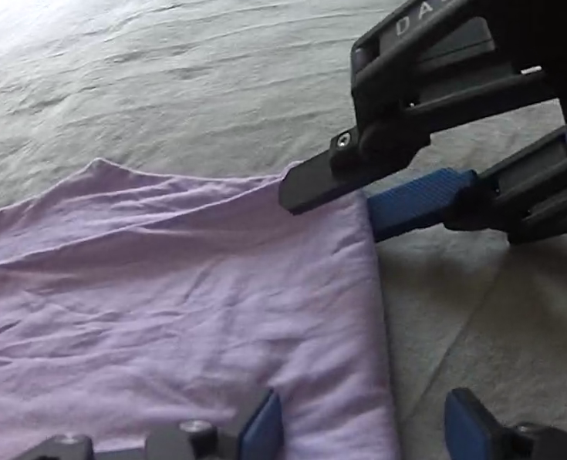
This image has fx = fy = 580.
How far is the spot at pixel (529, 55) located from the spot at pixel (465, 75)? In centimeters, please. 2.2
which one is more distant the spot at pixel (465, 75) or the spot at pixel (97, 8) spot at pixel (97, 8)
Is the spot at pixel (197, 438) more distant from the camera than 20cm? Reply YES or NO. NO
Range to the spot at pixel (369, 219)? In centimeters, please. 21.3
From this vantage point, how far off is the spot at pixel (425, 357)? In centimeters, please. 17.0
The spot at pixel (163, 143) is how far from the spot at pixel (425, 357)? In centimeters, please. 20.3
